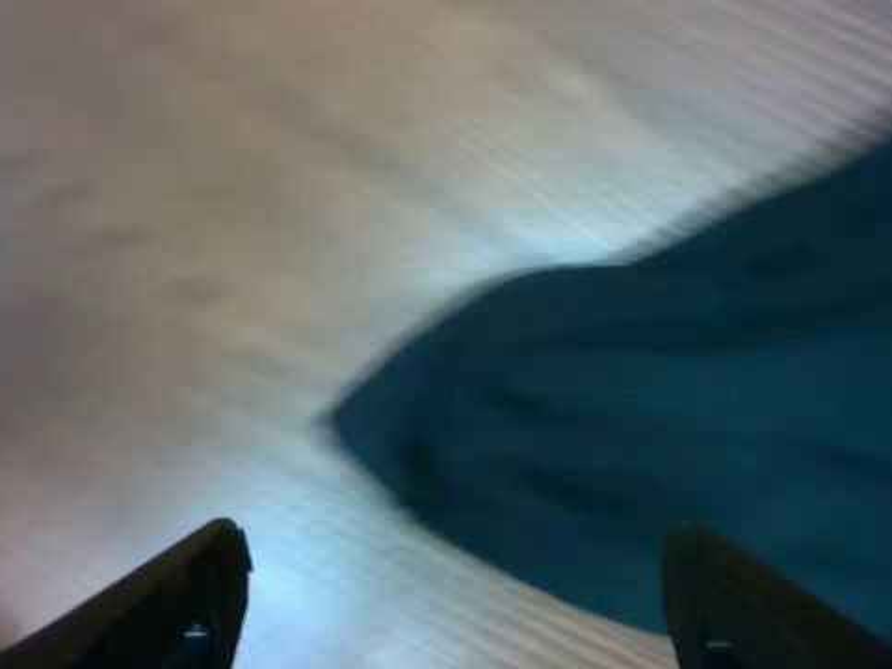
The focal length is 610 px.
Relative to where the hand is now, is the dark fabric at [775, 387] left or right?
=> right
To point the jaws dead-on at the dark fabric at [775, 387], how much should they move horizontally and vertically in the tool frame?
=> 13.1 centimetres right, 5.2 centimetres down
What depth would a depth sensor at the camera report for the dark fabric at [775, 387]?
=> 24.6 centimetres
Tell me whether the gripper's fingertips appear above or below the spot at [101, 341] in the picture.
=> below
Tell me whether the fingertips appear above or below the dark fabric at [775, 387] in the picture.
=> below
